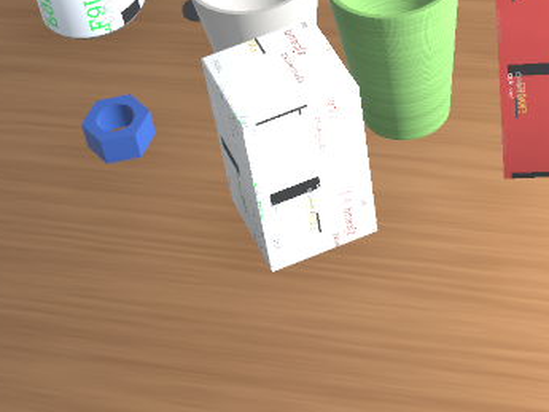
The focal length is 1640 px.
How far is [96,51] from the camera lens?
1116 millimetres

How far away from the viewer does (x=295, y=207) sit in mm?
930

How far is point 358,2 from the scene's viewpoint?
100.4 centimetres

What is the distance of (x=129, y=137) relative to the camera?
3.368ft

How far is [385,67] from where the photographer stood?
3.171 feet

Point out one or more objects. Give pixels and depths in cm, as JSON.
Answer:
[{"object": "nut", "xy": [123, 139], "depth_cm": 102.7}]

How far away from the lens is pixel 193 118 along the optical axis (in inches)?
41.66

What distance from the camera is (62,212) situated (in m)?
1.016

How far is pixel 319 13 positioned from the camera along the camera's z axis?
111.2cm
